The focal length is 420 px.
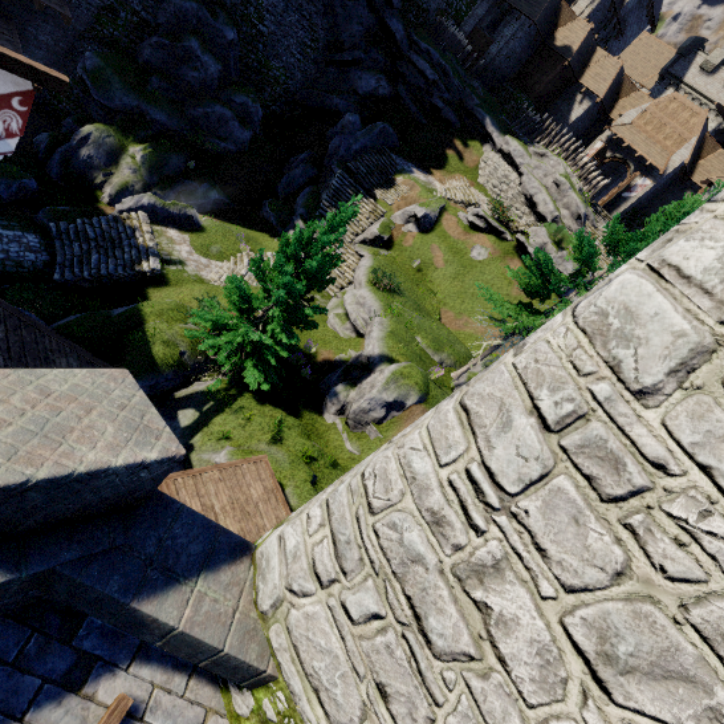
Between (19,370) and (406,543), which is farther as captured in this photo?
(19,370)

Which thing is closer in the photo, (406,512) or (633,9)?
(406,512)

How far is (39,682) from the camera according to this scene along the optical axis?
138 inches

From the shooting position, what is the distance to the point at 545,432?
2510 mm

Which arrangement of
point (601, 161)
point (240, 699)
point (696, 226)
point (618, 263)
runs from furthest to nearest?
point (601, 161) → point (618, 263) → point (240, 699) → point (696, 226)

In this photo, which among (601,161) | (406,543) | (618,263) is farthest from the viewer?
(601,161)

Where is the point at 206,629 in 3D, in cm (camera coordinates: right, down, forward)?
(-134, 227, 365)

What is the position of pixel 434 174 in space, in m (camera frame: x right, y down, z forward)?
(5.54, -14.66, 32.75)

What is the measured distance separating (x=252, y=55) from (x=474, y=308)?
2269 centimetres

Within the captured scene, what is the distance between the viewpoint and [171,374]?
14921 mm

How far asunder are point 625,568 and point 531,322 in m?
14.9

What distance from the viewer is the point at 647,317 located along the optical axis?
2286 millimetres

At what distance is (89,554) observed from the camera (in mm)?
3370

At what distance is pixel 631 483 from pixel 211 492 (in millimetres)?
9500

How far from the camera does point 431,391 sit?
16159mm

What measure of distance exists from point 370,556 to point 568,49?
1792 inches

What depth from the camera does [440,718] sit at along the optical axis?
9.53 ft

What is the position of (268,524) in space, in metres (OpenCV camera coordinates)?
(-2.34, 3.98, 10.54)

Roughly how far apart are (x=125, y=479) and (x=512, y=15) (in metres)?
46.0

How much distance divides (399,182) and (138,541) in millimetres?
29941

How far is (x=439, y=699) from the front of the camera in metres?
2.91

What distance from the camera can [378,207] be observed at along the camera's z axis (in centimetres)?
2754

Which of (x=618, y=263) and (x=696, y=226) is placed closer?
(x=696, y=226)
